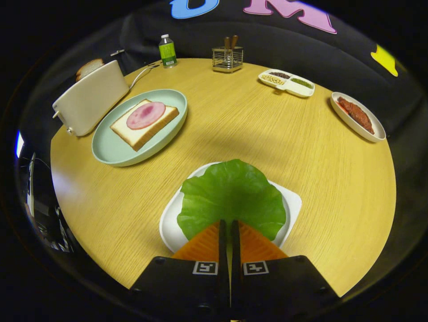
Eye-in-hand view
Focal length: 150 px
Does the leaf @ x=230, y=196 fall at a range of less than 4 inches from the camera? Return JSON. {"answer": false}
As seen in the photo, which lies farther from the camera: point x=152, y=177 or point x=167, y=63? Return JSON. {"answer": "point x=167, y=63"}
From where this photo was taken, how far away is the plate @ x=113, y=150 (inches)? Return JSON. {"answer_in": 8.9}
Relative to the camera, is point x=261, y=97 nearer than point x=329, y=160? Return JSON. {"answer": false}
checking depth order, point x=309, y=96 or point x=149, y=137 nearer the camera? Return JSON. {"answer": "point x=149, y=137"}
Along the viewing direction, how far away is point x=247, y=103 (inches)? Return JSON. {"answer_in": 10.9}
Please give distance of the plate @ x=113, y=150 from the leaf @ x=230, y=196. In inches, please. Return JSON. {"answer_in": 9.0}
